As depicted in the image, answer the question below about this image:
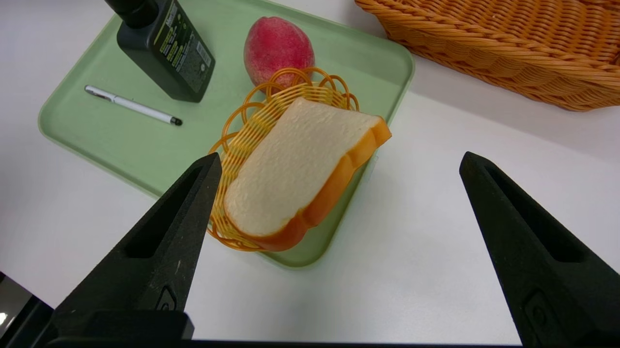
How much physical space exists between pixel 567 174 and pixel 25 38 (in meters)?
0.673

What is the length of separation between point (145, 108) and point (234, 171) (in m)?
0.159

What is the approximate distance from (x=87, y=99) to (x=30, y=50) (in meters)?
0.131

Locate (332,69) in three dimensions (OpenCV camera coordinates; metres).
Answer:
(0.023, -0.121, 0.356)

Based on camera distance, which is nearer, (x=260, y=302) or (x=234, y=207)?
(x=234, y=207)

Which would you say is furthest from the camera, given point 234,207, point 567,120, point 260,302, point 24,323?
point 24,323

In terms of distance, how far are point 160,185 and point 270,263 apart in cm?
14.7

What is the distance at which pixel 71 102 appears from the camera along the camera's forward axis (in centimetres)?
38.3

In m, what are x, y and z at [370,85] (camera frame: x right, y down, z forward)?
(0.064, -0.100, 0.346)

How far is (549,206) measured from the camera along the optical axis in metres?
0.290

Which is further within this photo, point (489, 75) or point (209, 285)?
point (489, 75)

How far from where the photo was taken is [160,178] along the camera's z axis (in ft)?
1.113

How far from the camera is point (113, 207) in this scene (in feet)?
1.108

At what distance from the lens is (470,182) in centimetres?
10.8

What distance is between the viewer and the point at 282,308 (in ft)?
0.947

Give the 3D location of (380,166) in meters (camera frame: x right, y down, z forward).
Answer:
(0.069, -0.010, 0.319)

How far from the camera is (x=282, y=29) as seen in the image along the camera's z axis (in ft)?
0.963

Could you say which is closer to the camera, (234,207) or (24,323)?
(234,207)

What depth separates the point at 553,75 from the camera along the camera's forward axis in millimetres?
263

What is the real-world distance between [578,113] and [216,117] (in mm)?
378

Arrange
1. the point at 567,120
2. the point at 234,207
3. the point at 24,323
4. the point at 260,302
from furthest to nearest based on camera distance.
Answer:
1. the point at 24,323
2. the point at 567,120
3. the point at 260,302
4. the point at 234,207

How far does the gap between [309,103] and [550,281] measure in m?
0.246

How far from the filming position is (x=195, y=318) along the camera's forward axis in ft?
0.965
